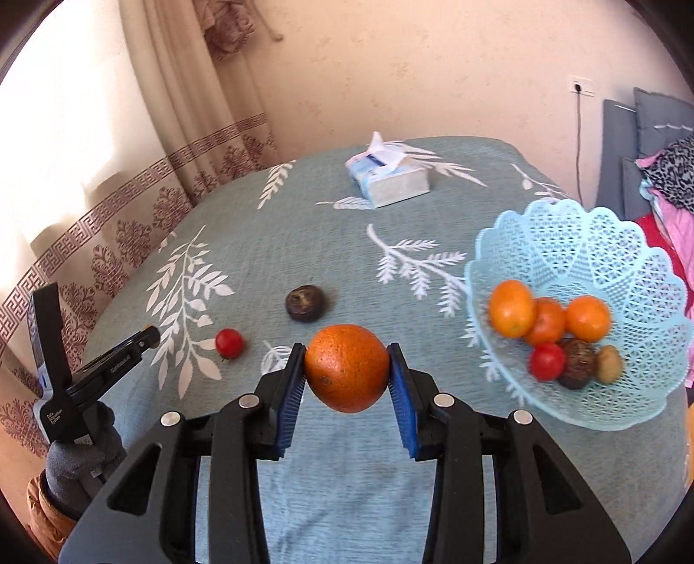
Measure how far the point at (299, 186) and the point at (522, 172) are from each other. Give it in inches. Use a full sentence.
The direct distance between the point at (299, 186) and the point at (522, 172) works out to 16.4 inches.

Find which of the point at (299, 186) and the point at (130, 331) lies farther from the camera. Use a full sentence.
Of the point at (299, 186) and the point at (130, 331), the more distant from the viewpoint is the point at (299, 186).

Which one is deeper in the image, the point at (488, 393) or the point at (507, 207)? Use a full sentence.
From the camera's viewpoint, the farther of the point at (507, 207) and the point at (488, 393) is the point at (507, 207).

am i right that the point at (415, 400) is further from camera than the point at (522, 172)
No.

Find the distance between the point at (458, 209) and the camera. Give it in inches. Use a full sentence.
The point at (458, 209) appears at a camera distance of 12.5 inches.

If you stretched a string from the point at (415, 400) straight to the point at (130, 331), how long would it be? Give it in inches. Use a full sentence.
The direct distance between the point at (415, 400) and the point at (130, 331) works out to 16.4 inches.

